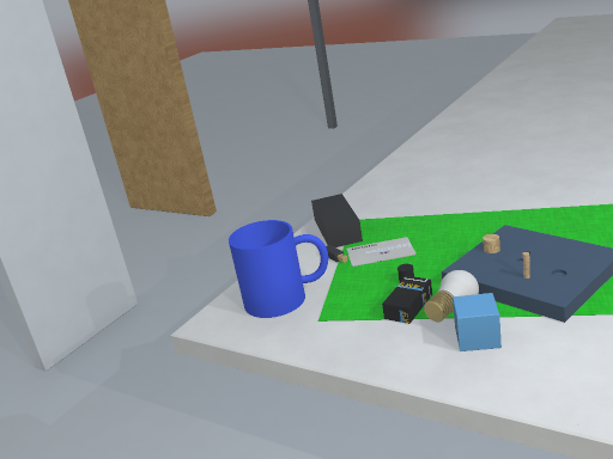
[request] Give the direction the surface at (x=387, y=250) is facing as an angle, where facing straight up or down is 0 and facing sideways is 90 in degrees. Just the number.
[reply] 0
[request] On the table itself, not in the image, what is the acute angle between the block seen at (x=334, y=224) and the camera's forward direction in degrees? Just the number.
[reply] 6
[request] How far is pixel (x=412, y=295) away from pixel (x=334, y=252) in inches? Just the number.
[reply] 6.9
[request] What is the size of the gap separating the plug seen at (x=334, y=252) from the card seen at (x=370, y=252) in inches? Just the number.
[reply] 0.2
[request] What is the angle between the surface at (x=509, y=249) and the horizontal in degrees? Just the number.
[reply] 0
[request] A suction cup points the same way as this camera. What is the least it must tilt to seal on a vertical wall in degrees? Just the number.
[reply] 25
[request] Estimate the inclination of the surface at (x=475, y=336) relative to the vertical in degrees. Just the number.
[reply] 0
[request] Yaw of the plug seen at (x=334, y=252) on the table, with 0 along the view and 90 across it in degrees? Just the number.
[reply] 29
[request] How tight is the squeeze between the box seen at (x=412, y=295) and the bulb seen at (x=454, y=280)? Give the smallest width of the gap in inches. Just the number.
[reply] 0.7
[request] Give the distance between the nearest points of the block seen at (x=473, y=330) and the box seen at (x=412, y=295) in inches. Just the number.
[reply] 1.9
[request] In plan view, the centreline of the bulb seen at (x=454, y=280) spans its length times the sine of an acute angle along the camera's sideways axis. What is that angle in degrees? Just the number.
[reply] 46
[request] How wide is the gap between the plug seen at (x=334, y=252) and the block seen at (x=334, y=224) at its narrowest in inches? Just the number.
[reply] 0.4
